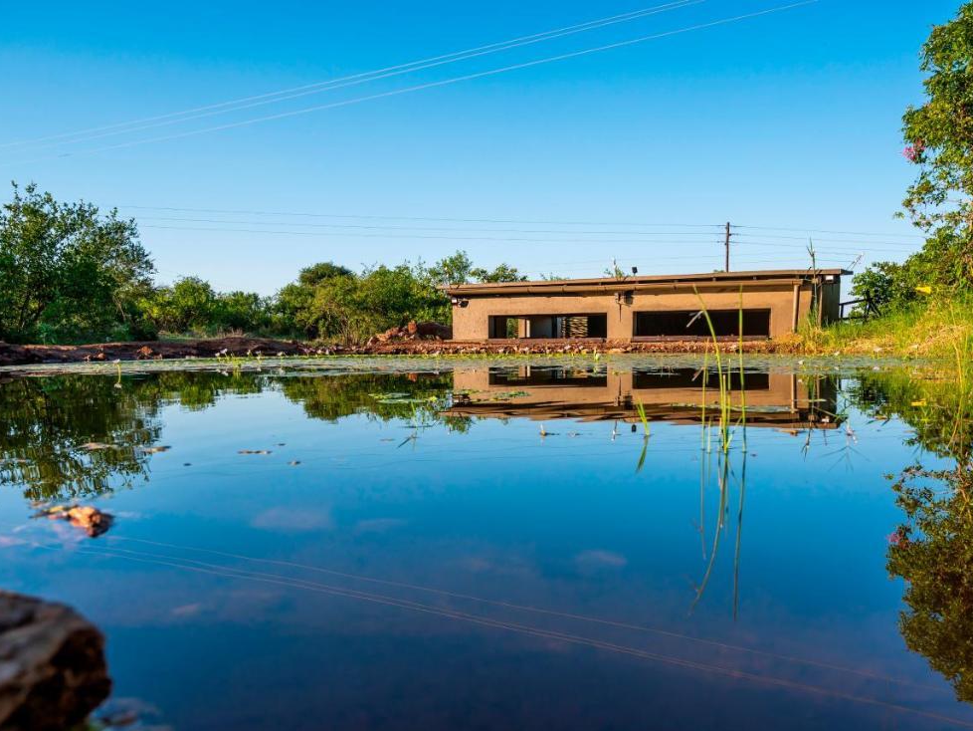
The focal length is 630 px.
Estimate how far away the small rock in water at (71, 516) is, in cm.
252.0
